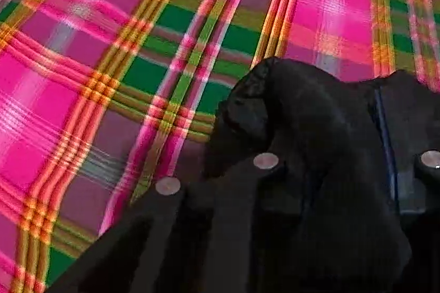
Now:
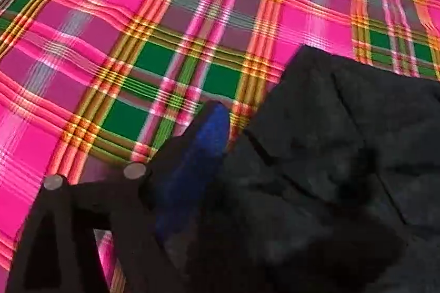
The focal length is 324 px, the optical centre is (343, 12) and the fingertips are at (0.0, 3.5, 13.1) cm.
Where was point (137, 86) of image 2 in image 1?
[158, 43]
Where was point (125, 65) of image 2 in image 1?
[146, 24]
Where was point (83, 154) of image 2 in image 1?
[101, 108]
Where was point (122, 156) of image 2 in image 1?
[140, 109]
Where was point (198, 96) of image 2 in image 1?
[217, 52]
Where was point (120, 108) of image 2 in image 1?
[140, 64]
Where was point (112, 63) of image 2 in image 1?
[133, 23]
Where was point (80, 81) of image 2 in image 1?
[102, 39]
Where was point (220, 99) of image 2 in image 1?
[240, 56]
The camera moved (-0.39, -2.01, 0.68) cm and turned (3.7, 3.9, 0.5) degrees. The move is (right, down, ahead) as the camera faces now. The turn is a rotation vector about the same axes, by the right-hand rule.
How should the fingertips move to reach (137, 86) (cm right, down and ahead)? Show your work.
Match in image 1: (158, 43)
Lens distortion: too large to triangulate
Depth by eye ≈ 25.1 cm
Right of the camera ≈ -19.2 cm
Down from the camera ≈ 6.9 cm
From the fingertips = (right, down, depth) - fingertips = (-19.2, 6.9, 25.1) - (0.0, 3.5, 13.1) = (-19.2, 3.4, 12.0) cm
Between the fingers? no
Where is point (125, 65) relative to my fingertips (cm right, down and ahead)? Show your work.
Match in image 1: (146, 24)
Lens distortion: too large to triangulate
Depth by eye ≈ 25.9 cm
Right of the camera ≈ -21.2 cm
Down from the camera ≈ 5.1 cm
From the fingertips = (right, down, depth) - fingertips = (-21.2, 5.1, 25.9) - (0.0, 3.5, 13.1) = (-21.2, 1.6, 12.8) cm
Between the fingers? no
